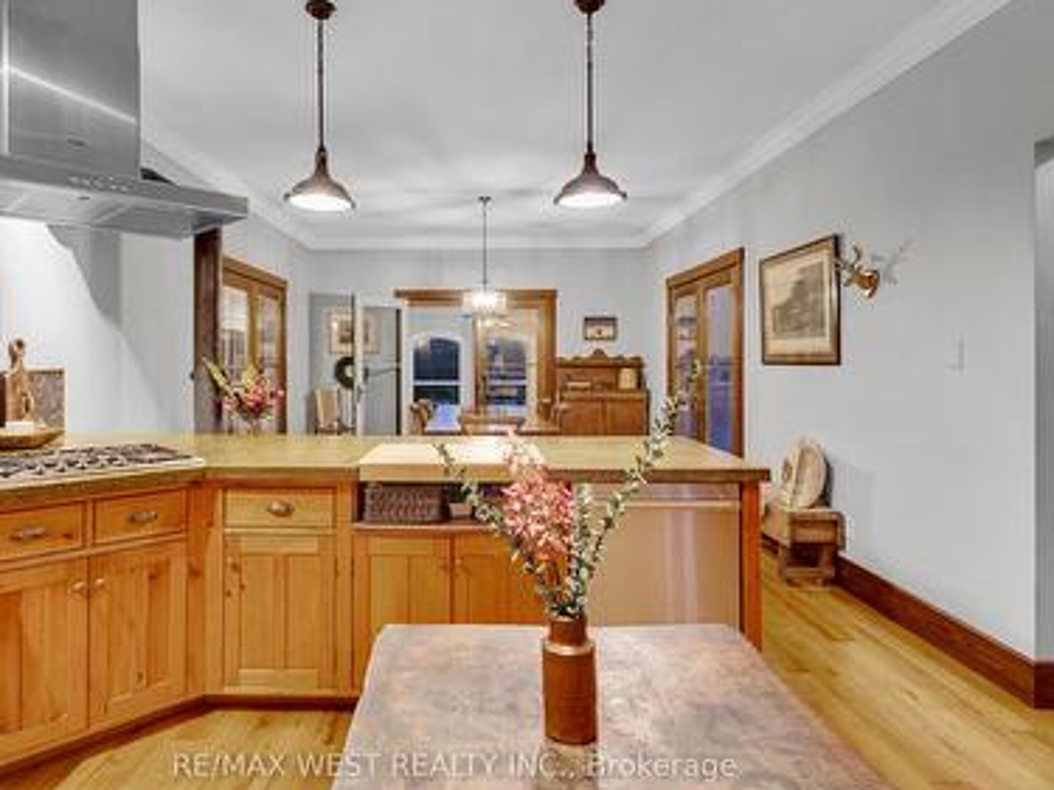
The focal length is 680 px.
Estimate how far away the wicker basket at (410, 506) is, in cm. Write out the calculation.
Edges: (361, 503), (447, 503)
Physical span ≈ 30.8 cm
Span in pixels = 447 - 361 = 86 px
Distance from the camera = focal length × physical span / span in pixels = 680 × 30.8 / 86 = 243.5 cm
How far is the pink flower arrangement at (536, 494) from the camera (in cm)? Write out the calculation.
Edges: (535, 447), (519, 555)
Physical span ≈ 16.3 cm
Span in pixels = √((535 - 519)² + (555 - 447)²) = 109 px
Distance from the camera = focal length × physical span / span in pixels = 680 × 16.3 / 109 = 101.7 cm
